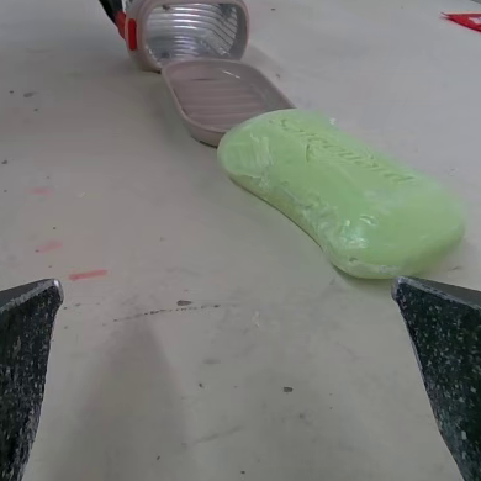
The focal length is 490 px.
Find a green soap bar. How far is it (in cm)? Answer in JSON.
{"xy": [382, 221], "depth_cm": 14.6}
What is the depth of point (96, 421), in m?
0.108
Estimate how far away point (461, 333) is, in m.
0.079
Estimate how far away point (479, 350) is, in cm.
7.4
